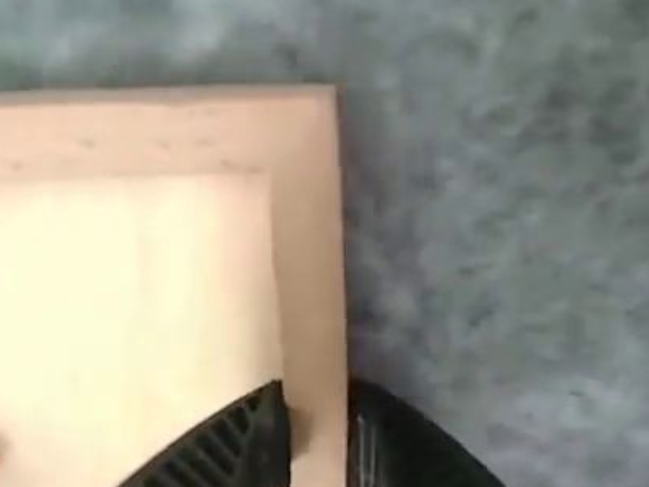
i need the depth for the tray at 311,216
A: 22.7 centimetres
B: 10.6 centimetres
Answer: B
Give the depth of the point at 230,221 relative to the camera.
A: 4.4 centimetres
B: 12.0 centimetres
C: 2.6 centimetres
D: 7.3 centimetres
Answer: B
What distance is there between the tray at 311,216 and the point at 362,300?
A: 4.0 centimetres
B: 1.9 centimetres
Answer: B
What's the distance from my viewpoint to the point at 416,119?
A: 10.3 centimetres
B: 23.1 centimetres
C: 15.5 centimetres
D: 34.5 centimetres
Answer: A
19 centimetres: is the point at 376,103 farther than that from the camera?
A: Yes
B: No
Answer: B
